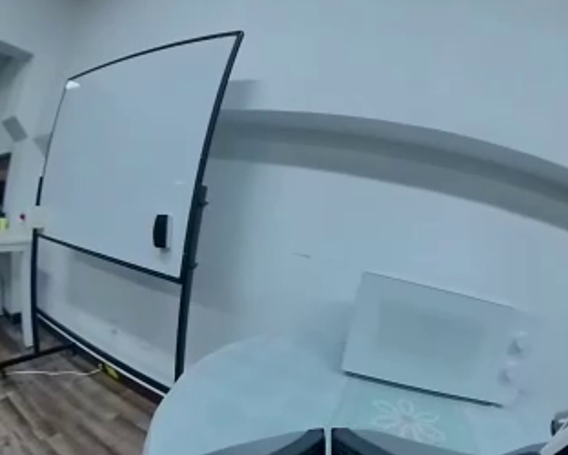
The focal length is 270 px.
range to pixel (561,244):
69.3 centimetres
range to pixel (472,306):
48.9 centimetres
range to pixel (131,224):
100.0 centimetres
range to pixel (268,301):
108.8 centimetres
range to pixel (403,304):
53.5 centimetres
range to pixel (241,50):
110.9 centimetres
